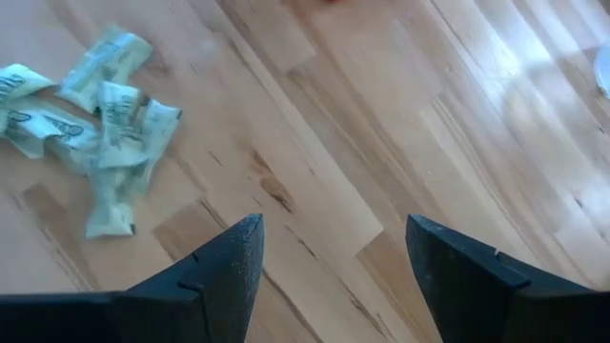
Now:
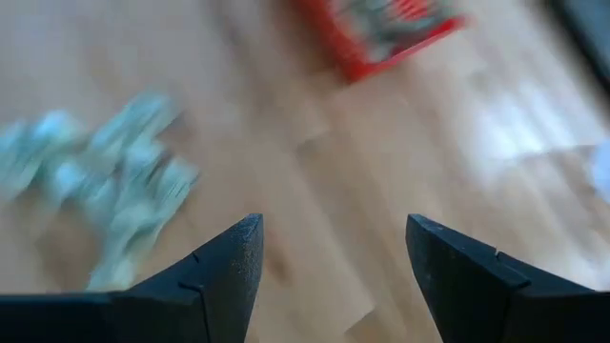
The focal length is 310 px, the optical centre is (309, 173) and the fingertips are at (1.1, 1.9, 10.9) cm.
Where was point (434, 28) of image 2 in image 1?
out of view
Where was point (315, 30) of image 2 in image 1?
out of view
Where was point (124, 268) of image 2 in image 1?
[121, 211]
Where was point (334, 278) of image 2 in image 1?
[339, 203]
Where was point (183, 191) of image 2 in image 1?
[169, 127]
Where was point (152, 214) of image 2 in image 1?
[139, 156]
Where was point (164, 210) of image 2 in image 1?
[152, 149]
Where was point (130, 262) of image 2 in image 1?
[127, 205]
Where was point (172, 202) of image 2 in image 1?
[160, 140]
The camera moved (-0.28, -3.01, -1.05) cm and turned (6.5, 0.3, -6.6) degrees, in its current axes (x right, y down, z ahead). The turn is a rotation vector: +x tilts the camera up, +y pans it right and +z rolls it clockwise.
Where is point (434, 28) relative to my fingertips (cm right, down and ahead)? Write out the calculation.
In image 1: out of view, so can't triangulate
Depth by eye ~ 26.5 cm
Right of the camera = (x - centre x) * depth / focal length = (434 - 309) * 26.5 / 310 = 10.7 cm
Down from the camera = (y - centre y) * depth / focal length = (28 - 173) * 26.5 / 310 = -12.4 cm
From the fingertips = (right, down, depth) - fingertips = (10.7, -12.4, 26.5) - (1.1, 1.9, 10.9) = (9.6, -14.3, 15.6) cm
Between the fingers? no
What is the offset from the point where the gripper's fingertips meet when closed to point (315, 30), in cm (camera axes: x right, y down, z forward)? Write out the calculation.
In image 1: out of view, so can't triangulate
Depth by eye ~ 27.7 cm
Right of the camera = (x - centre x) * depth / focal length = (315 - 309) * 27.7 / 310 = 0.5 cm
Down from the camera = (y - centre y) * depth / focal length = (30 - 173) * 27.7 / 310 = -12.8 cm
From the fingertips = (right, down, depth) - fingertips = (0.5, -12.8, 27.7) - (1.1, 1.9, 10.9) = (-0.6, -14.7, 16.8) cm
Between the fingers? no
